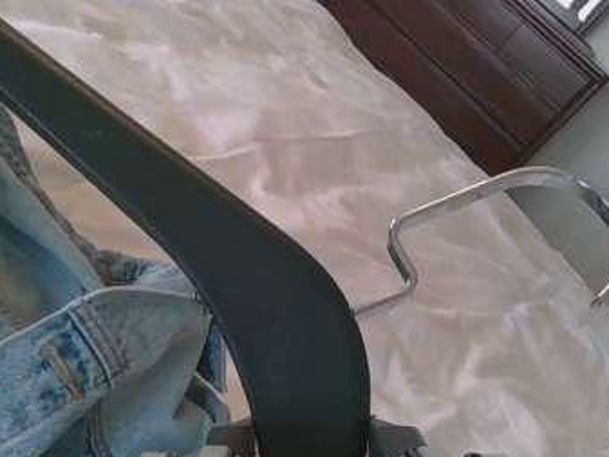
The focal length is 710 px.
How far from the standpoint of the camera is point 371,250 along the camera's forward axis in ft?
2.942

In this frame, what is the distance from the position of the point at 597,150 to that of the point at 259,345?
3.449 m

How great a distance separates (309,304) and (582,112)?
11.277 feet

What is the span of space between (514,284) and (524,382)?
12.52 inches

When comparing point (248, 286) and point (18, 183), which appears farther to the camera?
point (18, 183)

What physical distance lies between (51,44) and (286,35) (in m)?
0.681

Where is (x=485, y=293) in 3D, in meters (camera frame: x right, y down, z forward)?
(0.276, 0.101, 1.090)

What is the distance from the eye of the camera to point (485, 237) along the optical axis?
127.5 centimetres

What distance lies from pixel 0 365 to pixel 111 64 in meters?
0.535

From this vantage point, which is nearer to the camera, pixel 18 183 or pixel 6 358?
pixel 6 358

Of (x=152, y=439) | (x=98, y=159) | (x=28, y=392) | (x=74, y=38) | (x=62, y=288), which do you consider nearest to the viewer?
(x=98, y=159)

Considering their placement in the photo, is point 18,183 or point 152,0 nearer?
point 18,183

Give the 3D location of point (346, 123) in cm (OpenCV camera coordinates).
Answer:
(6.7, -17.0, 118.2)

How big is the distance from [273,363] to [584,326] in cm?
123.5

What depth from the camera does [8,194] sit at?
510 mm

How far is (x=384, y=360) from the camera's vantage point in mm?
732

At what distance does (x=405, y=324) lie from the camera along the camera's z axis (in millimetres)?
815

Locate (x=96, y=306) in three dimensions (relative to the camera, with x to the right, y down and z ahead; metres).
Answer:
(-0.105, 0.040, 0.353)

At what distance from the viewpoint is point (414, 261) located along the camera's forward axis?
3.264 feet

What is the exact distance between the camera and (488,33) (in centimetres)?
298.1

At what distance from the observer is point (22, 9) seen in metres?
0.769

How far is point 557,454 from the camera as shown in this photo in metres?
0.777

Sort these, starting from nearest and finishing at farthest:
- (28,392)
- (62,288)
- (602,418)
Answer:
(28,392)
(62,288)
(602,418)
